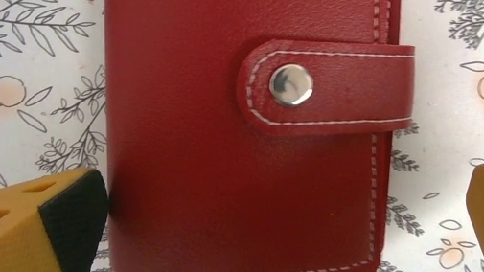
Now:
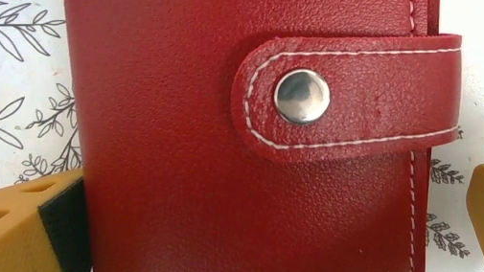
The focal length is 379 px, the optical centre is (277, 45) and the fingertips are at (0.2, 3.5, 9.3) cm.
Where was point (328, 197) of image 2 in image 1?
[310, 167]
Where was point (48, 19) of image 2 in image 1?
[79, 21]
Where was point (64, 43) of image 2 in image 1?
[92, 42]
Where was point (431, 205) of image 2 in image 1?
[393, 189]
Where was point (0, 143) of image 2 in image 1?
[26, 126]
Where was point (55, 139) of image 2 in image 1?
[75, 124]
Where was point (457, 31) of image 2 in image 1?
[414, 44]
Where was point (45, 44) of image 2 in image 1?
[75, 42]
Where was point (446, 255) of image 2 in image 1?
[404, 233]
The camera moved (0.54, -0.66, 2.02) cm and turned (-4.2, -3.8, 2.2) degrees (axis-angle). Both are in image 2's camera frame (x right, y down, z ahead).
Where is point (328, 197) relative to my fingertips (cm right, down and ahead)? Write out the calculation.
Same point in image 1: (310, 167)
Lens distortion: small
Without the rotation = (310, 167) rotated by (4.2, 3.8, -2.2) degrees = (339, 136)
Disparity in y = 136 − 197 = -61 px
Pixels from centre = 136 − 45 = 91 px
Depth = (focal length × move down − pixels from centre × move ahead) / disparity = (379 × (-0.66) − 91 × 2.02) / (-61) = (-250.14 − 183.82) / (-61) = -433.96 / (-61) = 7.1 cm
Right of the camera = (x − centre x) × depth / focal length = (328 − 277) × 7.1 / 379 = 1.0 cm
Down from the camera = (y − centre y) × depth / focal length = (197 − 45) × 7.1 / 379 = 2.8 cm
From the fingertips = (right, down, depth) − fingertips = (1.0, 2.8, 7.1) − (0.2, 3.5, 9.3) = (0.8, -0.7, -2.2) cm
Between the fingers? maybe
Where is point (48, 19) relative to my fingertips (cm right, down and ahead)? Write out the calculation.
Same point in image 1: (79, 21)
Lens distortion: small
Without the rotation = (79, 21) rotated by (4.2, 3.8, -2.2) degrees = (108, 1)
Disparity in x = 108 − 48 = 60 px
Pixels from centre = 108 − 277 = -169 px
Depth = (focal length × move right − pixels from centre × move ahead) / disparity = (379 × 0.54 − (-169) × 2.02) / 60 = (204.66 − (-341.38)) / 60 = 546.04 / 60 = 9.1 cm
Right of the camera = (x − centre x) × depth / focal length = (48 − 277) × 9.1 / 379 = -5.5 cm
Down from the camera = (y − centre y) × depth / focal length = (19 − 45) × 9.1 / 379 = -0.6 cm
From the fingertips = (right, down, depth) − fingertips = (-5.5, -0.6, 9.1) − (0.2, 3.5, 9.3) = (-5.7, -4.1, -0.2) cm
Between the fingers? no
